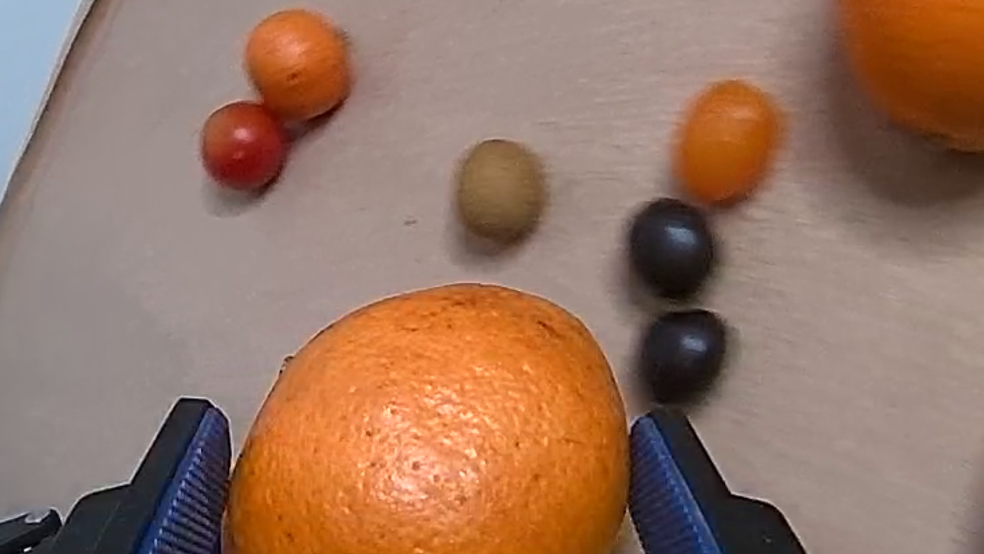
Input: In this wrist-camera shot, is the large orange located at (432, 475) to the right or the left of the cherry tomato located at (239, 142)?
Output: right
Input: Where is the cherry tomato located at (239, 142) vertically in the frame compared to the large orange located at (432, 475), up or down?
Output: up
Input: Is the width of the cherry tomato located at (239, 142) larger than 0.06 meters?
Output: no
